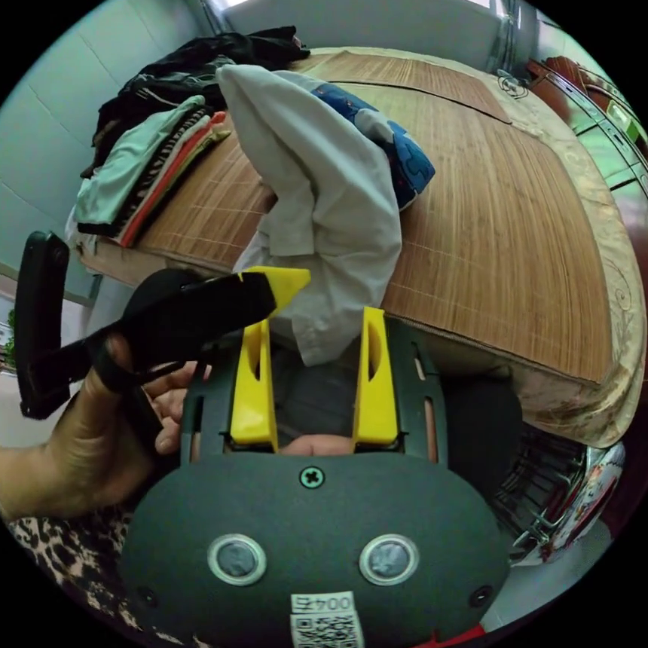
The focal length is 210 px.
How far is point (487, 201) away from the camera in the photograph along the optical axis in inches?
10.63

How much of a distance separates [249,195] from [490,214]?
0.43 meters

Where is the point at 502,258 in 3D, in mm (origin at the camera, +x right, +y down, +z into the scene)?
(277, -99, 246)

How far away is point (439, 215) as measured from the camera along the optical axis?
272mm

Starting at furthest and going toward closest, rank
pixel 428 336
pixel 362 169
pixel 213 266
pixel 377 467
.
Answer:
pixel 213 266 > pixel 428 336 > pixel 362 169 > pixel 377 467

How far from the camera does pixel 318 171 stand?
0.647 ft

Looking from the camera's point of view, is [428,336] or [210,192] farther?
[210,192]

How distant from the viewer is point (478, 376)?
0.822ft

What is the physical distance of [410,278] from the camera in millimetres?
255

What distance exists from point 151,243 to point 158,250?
0.167ft

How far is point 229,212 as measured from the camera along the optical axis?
12.66 inches

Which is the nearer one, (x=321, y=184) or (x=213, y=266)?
(x=321, y=184)

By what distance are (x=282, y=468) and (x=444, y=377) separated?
1.025ft

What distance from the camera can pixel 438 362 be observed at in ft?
0.87

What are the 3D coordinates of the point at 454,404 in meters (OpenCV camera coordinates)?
(0.170, 0.104, 0.232)

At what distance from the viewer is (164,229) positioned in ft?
1.11

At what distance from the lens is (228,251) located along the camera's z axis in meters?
0.30

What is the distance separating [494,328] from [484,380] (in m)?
0.07

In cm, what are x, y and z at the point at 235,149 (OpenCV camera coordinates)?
(-21.2, -42.0, 37.3)

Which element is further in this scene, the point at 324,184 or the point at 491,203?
the point at 491,203

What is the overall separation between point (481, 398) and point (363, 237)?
0.25 m

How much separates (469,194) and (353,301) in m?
0.30

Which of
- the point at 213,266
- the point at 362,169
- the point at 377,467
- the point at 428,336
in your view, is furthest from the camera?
the point at 213,266
